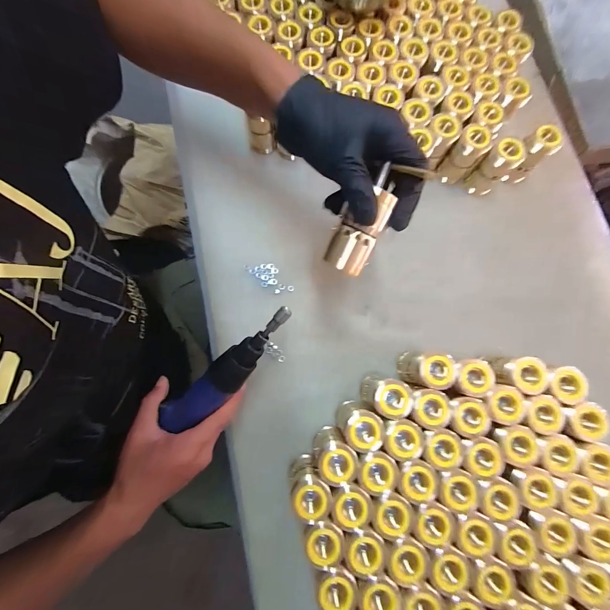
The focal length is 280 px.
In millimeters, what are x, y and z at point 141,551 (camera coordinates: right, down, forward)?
(-860, 1294, 1457)

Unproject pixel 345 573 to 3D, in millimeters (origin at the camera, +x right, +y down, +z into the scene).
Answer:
(39, 259, 267)

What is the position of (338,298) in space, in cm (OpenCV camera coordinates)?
(4.5, -1.0, 38.0)

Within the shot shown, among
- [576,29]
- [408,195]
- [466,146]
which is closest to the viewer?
[408,195]

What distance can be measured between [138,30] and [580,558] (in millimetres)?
675

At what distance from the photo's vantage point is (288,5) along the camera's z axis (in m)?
0.393

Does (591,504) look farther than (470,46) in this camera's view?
No

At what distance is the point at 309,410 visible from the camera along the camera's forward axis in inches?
14.19

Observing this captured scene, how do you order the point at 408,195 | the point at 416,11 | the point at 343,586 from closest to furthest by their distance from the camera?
the point at 408,195
the point at 343,586
the point at 416,11

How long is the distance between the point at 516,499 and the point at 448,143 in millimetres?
420

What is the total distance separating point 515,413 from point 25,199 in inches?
19.35

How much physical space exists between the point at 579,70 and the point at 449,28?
310 mm

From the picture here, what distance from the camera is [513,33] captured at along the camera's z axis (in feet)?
1.316

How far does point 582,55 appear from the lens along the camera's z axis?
1.679ft

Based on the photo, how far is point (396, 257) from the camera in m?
0.386

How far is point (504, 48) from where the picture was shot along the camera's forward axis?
397 millimetres

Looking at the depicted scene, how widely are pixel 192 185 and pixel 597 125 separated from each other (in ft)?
2.235

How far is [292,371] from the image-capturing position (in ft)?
1.191

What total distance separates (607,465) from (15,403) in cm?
55.0

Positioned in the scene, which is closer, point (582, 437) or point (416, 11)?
point (582, 437)

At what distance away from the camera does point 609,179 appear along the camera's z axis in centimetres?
122.3

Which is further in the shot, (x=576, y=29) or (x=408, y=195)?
(x=576, y=29)

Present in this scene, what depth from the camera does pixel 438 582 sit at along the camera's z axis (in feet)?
0.888
